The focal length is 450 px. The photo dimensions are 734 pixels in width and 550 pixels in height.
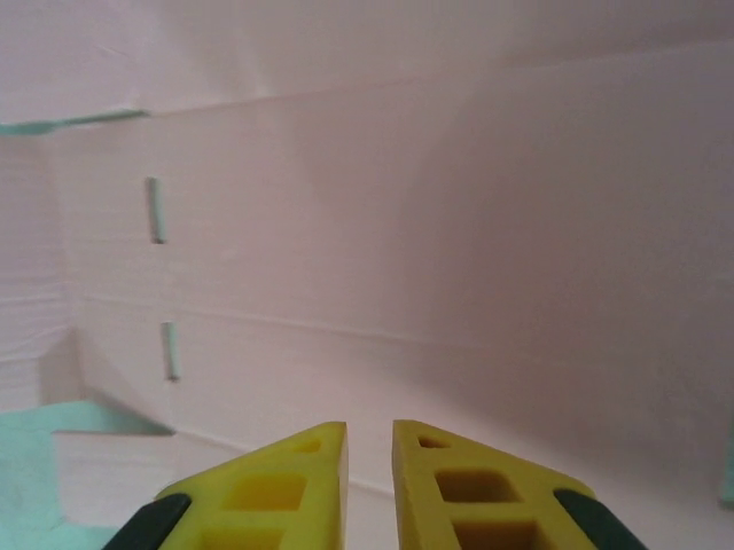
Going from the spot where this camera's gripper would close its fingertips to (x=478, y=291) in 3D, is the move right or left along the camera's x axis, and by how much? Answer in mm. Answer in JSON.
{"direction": "right", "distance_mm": 25}

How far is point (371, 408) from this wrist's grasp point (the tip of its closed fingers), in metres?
0.025

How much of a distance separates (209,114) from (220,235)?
34mm

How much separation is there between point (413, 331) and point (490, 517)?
5.4 cm

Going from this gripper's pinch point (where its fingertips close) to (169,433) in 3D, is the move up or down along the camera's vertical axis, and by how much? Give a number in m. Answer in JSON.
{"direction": "down", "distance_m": 0.020}

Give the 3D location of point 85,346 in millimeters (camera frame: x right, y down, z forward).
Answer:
(-105, 27, 170)

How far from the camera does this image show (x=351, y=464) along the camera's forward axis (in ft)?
0.405

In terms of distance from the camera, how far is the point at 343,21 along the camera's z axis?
0.104m

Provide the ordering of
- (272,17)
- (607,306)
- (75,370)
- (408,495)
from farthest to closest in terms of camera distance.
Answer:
(75,370) > (272,17) > (607,306) > (408,495)

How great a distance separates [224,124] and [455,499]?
0.107 meters

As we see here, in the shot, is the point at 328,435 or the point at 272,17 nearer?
the point at 328,435

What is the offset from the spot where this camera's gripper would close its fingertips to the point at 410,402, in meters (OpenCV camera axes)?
(0.011, -0.004, 0.019)

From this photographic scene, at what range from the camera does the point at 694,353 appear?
0.275ft

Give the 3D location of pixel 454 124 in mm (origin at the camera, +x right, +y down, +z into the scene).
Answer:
(20, -33, 97)

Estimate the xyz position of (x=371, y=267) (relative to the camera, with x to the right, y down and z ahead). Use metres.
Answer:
(0.002, -0.002, 0.111)

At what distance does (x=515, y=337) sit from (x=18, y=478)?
9.45 inches

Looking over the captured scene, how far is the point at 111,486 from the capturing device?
0.175 metres

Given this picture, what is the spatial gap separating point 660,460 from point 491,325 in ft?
0.137

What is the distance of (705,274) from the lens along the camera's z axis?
8.1 centimetres

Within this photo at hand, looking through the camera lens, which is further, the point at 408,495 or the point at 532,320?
the point at 532,320

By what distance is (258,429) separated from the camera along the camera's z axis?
137 mm

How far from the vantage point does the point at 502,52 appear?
9.0 cm

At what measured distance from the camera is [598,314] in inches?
3.55

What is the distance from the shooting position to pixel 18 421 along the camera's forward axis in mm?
203

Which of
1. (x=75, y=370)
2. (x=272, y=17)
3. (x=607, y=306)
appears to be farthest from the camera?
(x=75, y=370)

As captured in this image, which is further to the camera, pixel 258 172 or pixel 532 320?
pixel 258 172

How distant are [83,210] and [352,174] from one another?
0.108 metres
